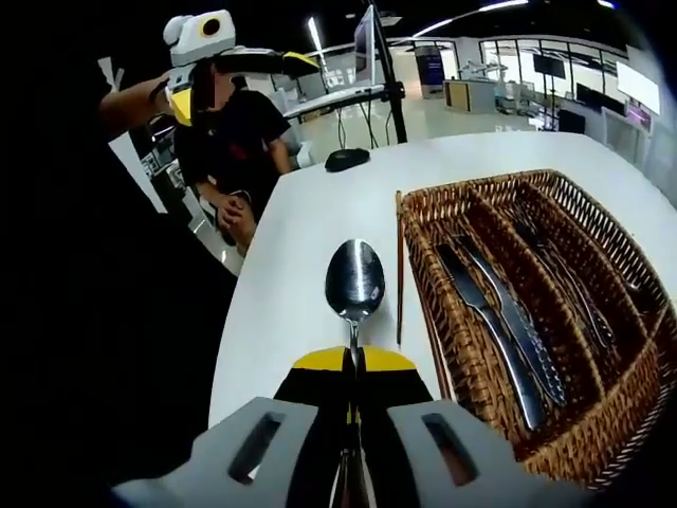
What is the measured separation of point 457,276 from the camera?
0.191 meters

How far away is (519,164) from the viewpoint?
324mm

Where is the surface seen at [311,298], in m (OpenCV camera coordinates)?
(-0.040, 0.052, 0.220)

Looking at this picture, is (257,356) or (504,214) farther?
(504,214)

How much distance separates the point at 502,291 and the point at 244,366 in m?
0.247

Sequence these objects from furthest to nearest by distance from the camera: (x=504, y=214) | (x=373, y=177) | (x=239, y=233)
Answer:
(x=239, y=233) → (x=373, y=177) → (x=504, y=214)

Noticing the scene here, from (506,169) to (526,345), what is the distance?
33.1 cm

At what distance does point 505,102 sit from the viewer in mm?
3369

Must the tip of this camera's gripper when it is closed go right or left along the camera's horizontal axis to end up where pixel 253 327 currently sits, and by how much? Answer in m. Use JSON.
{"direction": "left", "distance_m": 0.114}

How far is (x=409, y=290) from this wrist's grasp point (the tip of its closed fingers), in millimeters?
87

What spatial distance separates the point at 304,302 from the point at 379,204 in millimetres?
179

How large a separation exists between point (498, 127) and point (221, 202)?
4203mm

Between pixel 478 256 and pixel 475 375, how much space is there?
137 mm

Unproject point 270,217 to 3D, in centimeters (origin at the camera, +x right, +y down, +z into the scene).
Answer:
(-14.6, -5.4, 38.3)

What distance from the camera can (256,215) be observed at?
0.825 meters

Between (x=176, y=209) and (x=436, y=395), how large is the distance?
3190 millimetres

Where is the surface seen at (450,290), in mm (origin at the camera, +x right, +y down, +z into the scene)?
(65, 29, 136)

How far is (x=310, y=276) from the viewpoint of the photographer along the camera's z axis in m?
0.245

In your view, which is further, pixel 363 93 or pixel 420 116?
pixel 420 116

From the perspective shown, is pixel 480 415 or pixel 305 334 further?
pixel 305 334

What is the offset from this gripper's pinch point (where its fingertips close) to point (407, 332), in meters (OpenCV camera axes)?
(0.035, 0.015, 0.043)

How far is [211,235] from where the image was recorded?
2.324 meters

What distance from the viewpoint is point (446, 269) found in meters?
0.200

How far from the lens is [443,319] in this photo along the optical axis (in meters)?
0.146

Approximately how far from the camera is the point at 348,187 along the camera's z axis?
1.262 ft

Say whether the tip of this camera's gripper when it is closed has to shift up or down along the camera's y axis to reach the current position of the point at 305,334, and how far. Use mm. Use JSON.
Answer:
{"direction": "down", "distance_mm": 24}

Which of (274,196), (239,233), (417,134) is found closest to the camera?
(274,196)
